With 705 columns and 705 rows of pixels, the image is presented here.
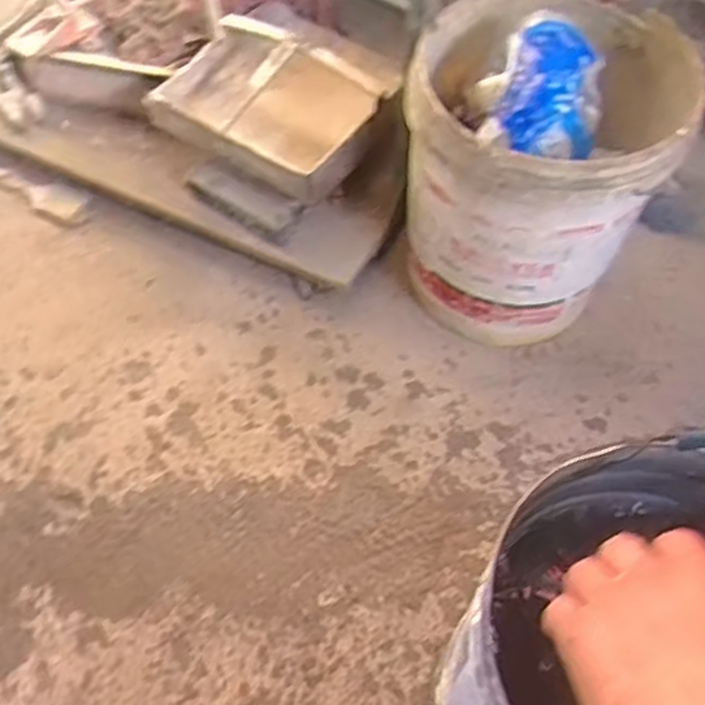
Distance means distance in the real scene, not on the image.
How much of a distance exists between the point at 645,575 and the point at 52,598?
2.283ft

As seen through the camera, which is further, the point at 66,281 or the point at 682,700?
the point at 66,281

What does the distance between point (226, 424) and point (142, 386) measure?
12.0 cm

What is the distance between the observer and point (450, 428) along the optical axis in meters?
1.000

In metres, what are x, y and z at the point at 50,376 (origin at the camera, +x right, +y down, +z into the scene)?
(-0.382, 0.030, 1.018)

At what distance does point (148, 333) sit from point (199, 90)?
335 mm

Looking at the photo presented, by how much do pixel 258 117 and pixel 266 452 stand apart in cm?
44.0

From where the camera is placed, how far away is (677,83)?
0.879 m

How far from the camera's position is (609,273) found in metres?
1.050

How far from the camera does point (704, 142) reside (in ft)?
4.188

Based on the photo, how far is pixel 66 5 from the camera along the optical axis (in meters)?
1.104

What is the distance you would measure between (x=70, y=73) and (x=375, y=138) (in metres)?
0.455

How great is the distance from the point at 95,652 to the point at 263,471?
10.39 inches

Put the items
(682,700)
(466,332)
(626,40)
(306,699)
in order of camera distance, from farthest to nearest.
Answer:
(466,332)
(626,40)
(306,699)
(682,700)

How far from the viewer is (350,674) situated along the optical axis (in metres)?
0.837

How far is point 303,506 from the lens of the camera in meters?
0.938

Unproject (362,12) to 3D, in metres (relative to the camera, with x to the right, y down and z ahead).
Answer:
(0.015, -0.520, 1.231)

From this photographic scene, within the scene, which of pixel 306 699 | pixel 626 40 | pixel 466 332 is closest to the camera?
pixel 306 699

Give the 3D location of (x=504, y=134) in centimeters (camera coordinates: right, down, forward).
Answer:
(15.1, -21.7, 80.0)

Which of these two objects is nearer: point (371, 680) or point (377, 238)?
point (371, 680)

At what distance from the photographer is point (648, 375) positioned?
3.411 ft

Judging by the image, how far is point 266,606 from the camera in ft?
2.874

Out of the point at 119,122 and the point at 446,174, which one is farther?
the point at 119,122
